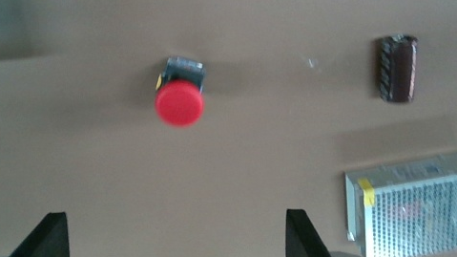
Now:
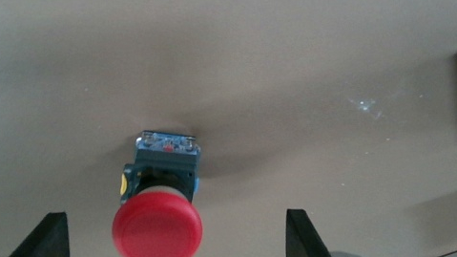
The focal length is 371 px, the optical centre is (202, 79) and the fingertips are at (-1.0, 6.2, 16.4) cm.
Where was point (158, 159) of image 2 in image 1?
[181, 70]
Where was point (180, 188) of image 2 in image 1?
[193, 86]
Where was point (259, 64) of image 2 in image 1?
[249, 26]
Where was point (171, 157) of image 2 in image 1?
[188, 71]
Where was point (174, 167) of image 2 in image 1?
[190, 77]
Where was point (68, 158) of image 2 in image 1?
[121, 65]
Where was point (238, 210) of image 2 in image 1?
[222, 118]
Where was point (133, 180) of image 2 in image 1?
[166, 77]
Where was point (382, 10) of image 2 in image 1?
[331, 4]
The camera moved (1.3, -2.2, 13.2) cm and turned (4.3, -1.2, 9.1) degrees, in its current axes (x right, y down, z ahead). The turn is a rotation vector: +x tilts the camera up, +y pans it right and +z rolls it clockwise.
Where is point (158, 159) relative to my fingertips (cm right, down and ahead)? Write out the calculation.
Match in image 1: (181, 70)
Lens distortion: small
With the camera's turn undone = (181, 70) rotated by (-4.3, 1.2, -9.1) degrees = (190, 101)
Parallax in y = 101 - 159 = -58 px
Pixels from centre = 101 - 79 = 22 px
Depth = (focal length * move down - pixels from centre * move ahead) / parallax = (371 * (-2.2) - 22 * 13.2) / (-58) = (-816.2 - 290.4) / (-58) = -1106.6 / (-58) = 19.1 cm
Right of the camera = (x - centre x) * depth / focal length = (158 - 202) * 19.1 / 371 = -2.3 cm
Down from the camera = (y - centre y) * depth / focal length = (159 - 79) * 19.1 / 371 = 4.1 cm
Offset = (right, down, depth) - fingertips = (-2.3, 4.1, 19.1) - (-1.0, 6.2, 16.4) = (-1.3, -2.1, 2.7) cm
Between the fingers? no
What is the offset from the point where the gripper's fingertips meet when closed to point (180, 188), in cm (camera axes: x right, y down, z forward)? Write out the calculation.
Match in image 1: (193, 86)
Lens distortion: small
With the camera's turn undone = (193, 86) rotated by (-4.3, 1.2, -9.1) degrees = (204, 115)
Parallax in y = 115 - 188 = -73 px
Pixels from centre = 115 - 79 = 36 px
Depth = (focal length * move down - pixels from centre * move ahead) / parallax = (371 * (-2.2) - 36 * 13.2) / (-73) = (-816.2 - 475.2) / (-73) = -1291.4 / (-73) = 17.7 cm
Right of the camera = (x - centre x) * depth / focal length = (180 - 202) * 17.7 / 371 = -1.0 cm
Down from the camera = (y - centre y) * depth / focal length = (188 - 79) * 17.7 / 371 = 5.2 cm
Offset = (right, down, depth) - fingertips = (-1.0, 5.2, 17.7) - (-1.0, 6.2, 16.4) = (0.0, -1.0, 1.3) cm
Between the fingers? maybe
